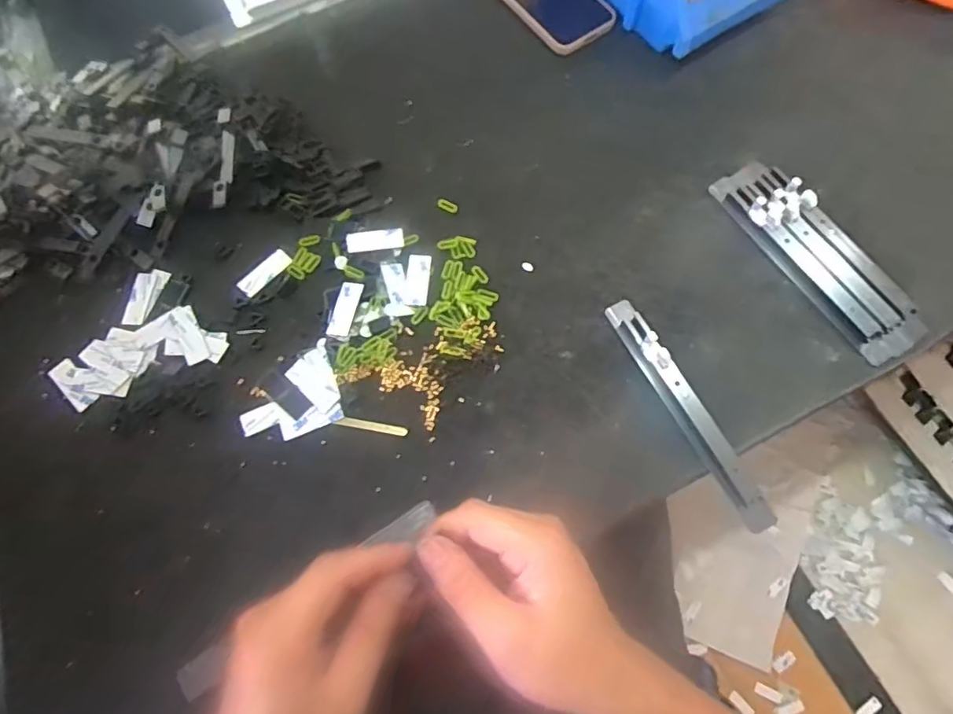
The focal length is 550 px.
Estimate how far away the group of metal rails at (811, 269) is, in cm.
48.5
